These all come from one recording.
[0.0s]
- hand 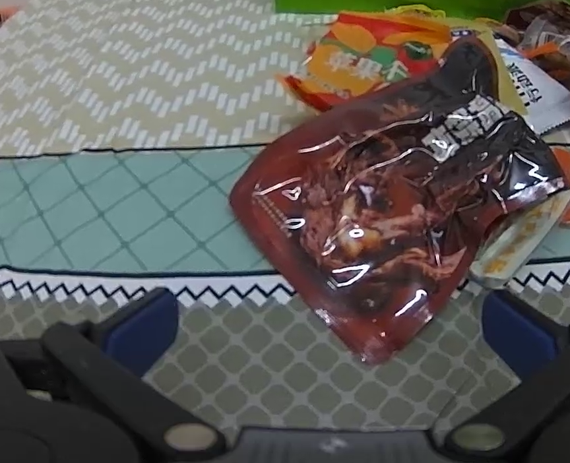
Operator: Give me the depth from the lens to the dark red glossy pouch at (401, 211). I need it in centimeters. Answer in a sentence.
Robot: By my estimate, the dark red glossy pouch at (401, 211) is 19.5 centimeters from the camera.
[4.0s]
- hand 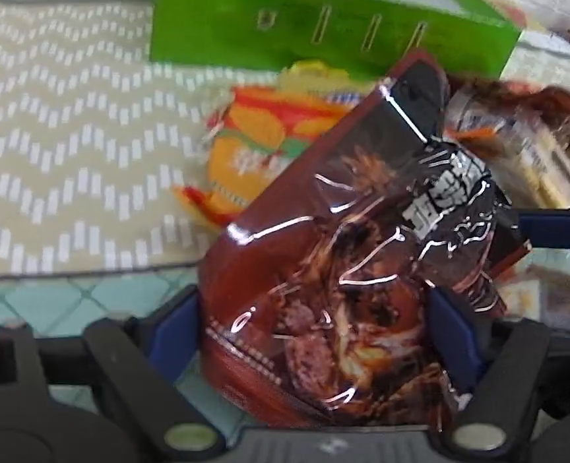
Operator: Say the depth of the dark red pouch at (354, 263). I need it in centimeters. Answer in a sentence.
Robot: The photo places the dark red pouch at (354, 263) at a depth of 14.7 centimeters.
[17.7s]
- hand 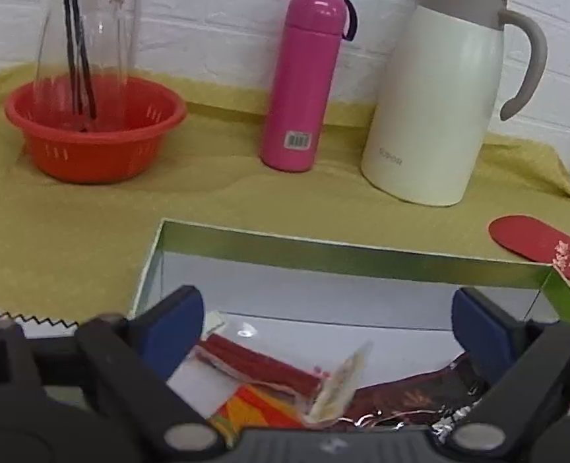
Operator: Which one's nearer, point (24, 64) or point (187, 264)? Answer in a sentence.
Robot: Between point (24, 64) and point (187, 264), the one more in the foreground is point (187, 264).
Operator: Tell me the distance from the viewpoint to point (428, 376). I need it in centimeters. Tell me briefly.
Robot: From the lens, point (428, 376) is about 29.0 centimeters away.
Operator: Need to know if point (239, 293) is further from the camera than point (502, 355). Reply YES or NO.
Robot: YES
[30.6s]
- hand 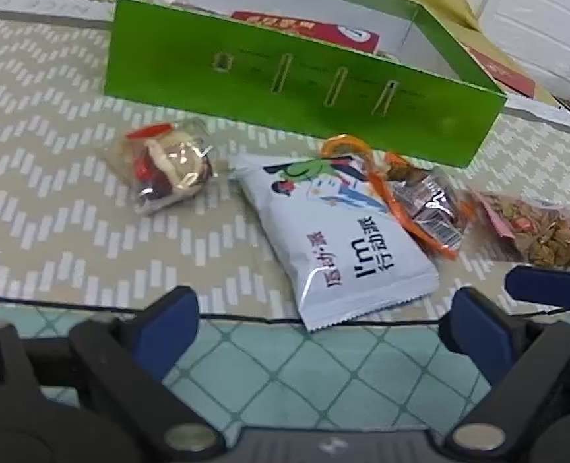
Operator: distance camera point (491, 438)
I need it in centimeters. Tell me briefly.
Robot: The photo places point (491, 438) at a depth of 6.0 centimeters.
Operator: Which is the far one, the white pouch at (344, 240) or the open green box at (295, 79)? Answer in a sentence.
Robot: Comparing the white pouch at (344, 240) with the open green box at (295, 79), the object at greater depth is the open green box.
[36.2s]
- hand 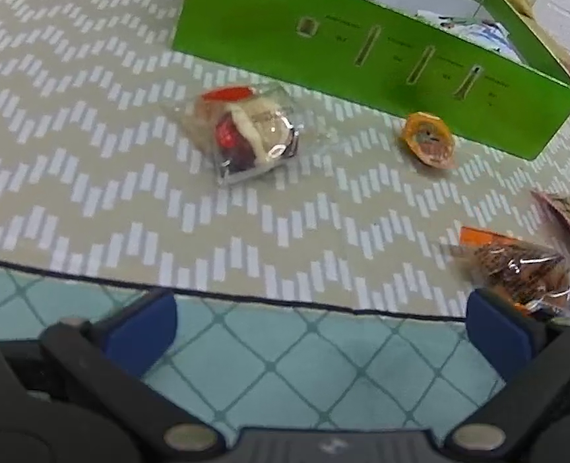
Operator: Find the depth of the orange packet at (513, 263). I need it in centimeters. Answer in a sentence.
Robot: The distance between the lens and the orange packet at (513, 263) is 22.3 centimeters.
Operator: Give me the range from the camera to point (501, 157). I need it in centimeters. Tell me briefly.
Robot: The distance between the lens and point (501, 157) is 33.1 centimeters.
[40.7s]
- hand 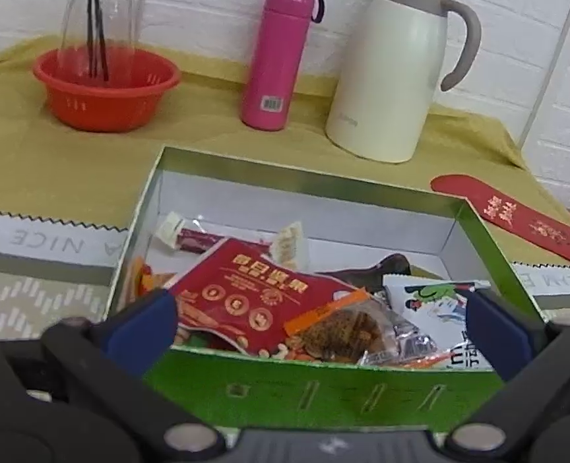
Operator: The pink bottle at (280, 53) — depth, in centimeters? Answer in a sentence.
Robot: The camera sees the pink bottle at (280, 53) at a depth of 59.2 centimeters.
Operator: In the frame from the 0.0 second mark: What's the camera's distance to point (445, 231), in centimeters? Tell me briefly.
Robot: The distance from the camera to point (445, 231) is 18.8 centimeters.
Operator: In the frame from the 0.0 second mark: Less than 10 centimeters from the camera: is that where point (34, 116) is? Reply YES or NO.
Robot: NO
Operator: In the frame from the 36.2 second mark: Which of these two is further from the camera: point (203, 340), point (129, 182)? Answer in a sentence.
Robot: Of point (203, 340) and point (129, 182), the camera is farther from point (129, 182).
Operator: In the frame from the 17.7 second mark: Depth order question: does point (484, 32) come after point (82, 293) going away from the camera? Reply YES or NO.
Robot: YES
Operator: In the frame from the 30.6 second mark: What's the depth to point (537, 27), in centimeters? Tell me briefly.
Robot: In camera coordinates, point (537, 27) has a depth of 86.4 centimeters.
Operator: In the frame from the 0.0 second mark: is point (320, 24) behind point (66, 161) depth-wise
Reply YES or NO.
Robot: YES
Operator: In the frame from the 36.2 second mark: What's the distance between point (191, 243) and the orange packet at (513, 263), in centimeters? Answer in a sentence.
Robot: The vector from point (191, 243) to the orange packet at (513, 263) has a length of 15.1 centimeters.
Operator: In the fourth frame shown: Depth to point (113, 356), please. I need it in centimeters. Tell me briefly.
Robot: Point (113, 356) is at a depth of 8.5 centimeters.
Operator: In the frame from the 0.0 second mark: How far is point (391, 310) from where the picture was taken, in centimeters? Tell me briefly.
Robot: The depth of point (391, 310) is 17.9 centimeters.
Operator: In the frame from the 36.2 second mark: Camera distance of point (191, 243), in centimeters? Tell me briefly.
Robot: Along the camera's viewing axis, point (191, 243) is 19.5 centimeters out.
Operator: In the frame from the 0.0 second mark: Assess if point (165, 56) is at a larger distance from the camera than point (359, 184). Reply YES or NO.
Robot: YES
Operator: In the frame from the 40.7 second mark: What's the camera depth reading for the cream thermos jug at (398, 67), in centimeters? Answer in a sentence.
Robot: The distance from the camera to the cream thermos jug at (398, 67) is 57.9 centimeters.
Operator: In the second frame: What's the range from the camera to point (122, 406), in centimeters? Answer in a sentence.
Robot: The estimated depth of point (122, 406) from the camera is 7.4 centimeters.
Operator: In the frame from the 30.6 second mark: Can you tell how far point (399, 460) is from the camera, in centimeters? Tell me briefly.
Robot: Looking through the camera, point (399, 460) is about 5.8 centimeters away.
